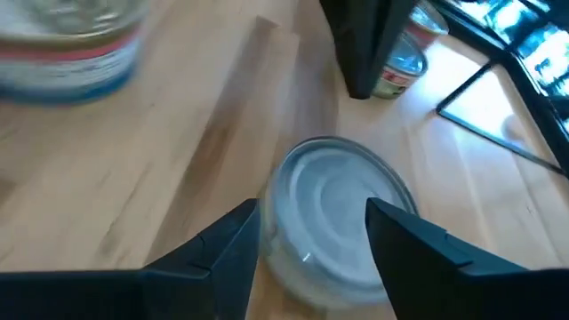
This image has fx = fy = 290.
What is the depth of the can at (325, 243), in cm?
15.2
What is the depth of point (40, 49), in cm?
11.2
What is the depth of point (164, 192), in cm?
14.0
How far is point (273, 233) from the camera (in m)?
0.13
